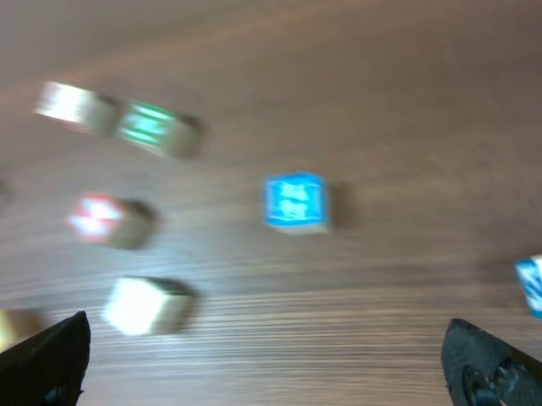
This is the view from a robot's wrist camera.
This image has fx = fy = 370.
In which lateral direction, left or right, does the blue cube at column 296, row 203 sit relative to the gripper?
Right.

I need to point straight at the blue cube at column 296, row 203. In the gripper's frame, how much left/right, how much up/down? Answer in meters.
0.017m right / 0.022m down.

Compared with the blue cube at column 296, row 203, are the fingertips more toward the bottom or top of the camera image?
Bottom.

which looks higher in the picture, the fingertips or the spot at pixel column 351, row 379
The fingertips.

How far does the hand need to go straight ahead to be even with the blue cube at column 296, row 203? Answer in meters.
About 0.130m.

